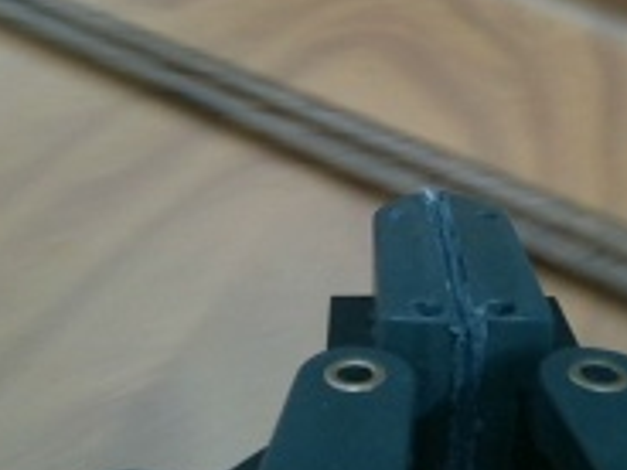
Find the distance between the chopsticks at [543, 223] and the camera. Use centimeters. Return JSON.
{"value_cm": 13.5}
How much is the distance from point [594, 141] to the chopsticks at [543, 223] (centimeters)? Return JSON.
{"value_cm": 2.4}
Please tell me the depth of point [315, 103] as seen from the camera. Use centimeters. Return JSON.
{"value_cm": 15.0}
